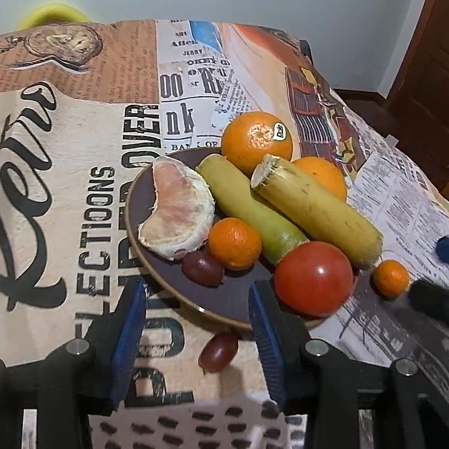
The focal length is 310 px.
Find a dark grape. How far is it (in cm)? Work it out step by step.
Location: (203, 269)
Endpoints: (185, 256), (220, 283)
Apparent span = √((220 − 185)² + (283 − 256)²) = 44 px
True span ≈ 3.0 cm
Depth = focal length × true span / apparent span = 310 × 3.0 / 44 = 21.1 cm
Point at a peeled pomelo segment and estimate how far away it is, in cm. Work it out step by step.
Location: (177, 207)
Endpoints: (153, 205), (213, 218)
Apparent span = √((213 − 153)² + (218 − 205)²) = 61 px
True span ≈ 4.5 cm
Depth = focal length × true span / apparent span = 310 × 4.5 / 61 = 22.9 cm
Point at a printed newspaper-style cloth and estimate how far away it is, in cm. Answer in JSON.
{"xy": [22, 167], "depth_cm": 24.9}
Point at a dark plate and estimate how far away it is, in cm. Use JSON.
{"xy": [233, 305], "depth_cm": 18.9}
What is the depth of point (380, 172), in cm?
34.0
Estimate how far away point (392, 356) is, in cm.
18.9
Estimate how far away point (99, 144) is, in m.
0.307
